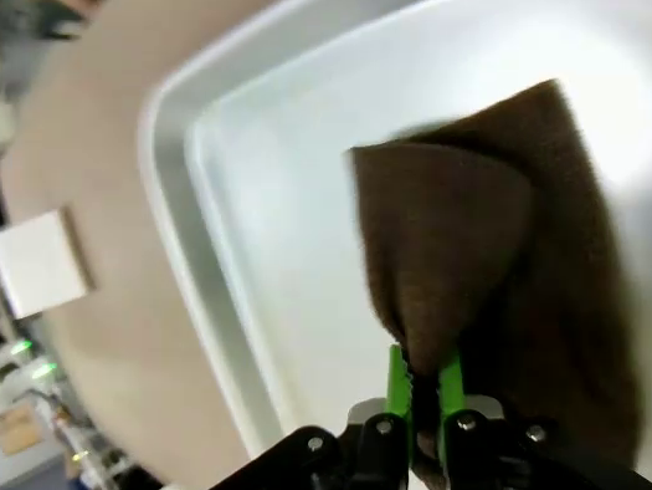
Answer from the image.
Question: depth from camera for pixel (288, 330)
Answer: The depth is 259 mm.

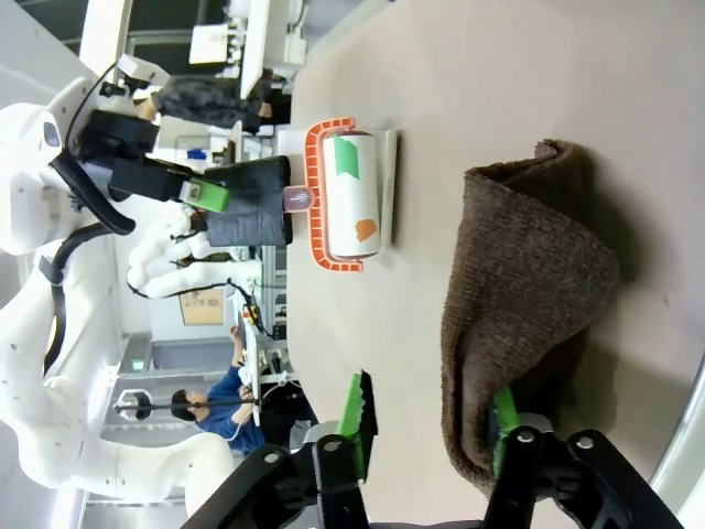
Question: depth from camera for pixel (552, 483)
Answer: The depth is 83 mm.

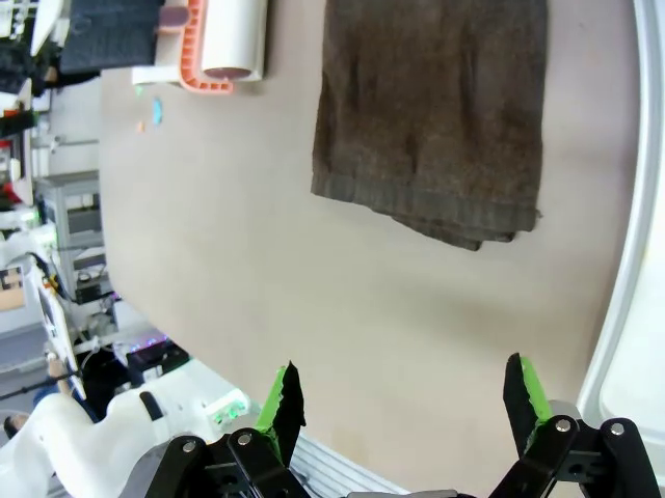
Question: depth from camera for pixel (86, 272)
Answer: The depth is 1730 mm.

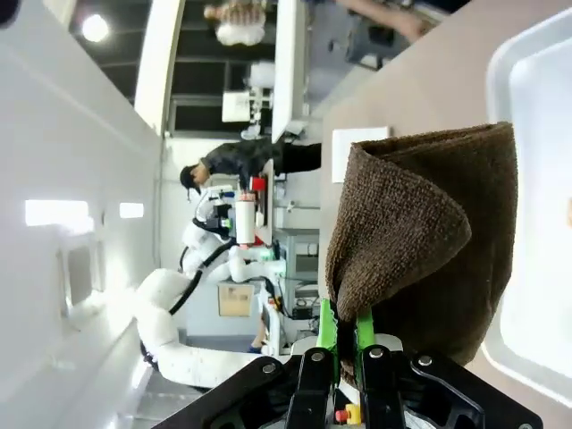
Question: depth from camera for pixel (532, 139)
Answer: The depth is 261 mm.

